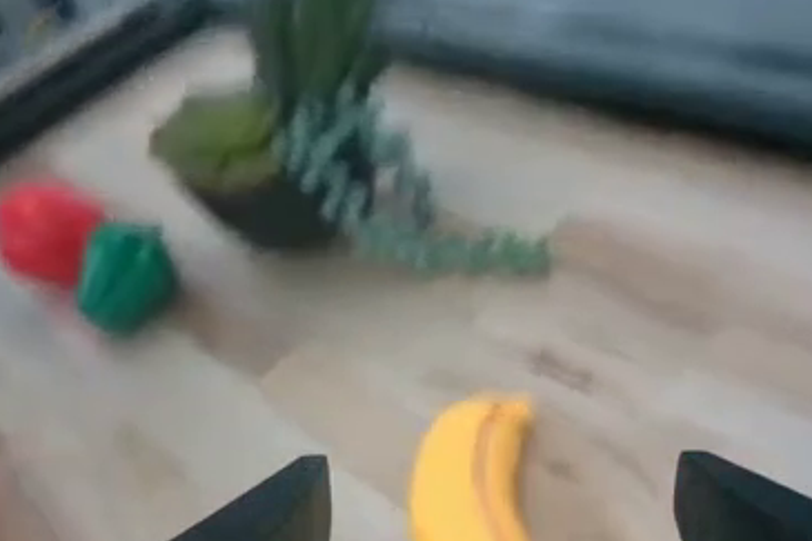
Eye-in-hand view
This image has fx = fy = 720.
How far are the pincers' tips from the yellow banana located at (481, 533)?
0.109 m
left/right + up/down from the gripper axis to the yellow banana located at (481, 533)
right by 0.003 m, down by 0.068 m
